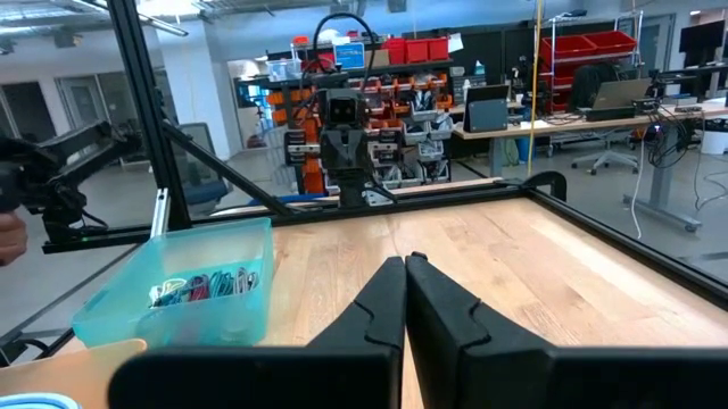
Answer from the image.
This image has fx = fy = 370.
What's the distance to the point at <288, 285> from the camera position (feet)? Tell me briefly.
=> Roughly 1.7ft.
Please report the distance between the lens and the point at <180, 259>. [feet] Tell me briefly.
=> The camera is 2.0ft from the point at <180, 259>.
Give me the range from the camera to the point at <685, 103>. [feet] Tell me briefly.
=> About 7.9ft from the camera.
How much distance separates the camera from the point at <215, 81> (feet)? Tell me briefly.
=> The camera is 16.0ft from the point at <215, 81>.
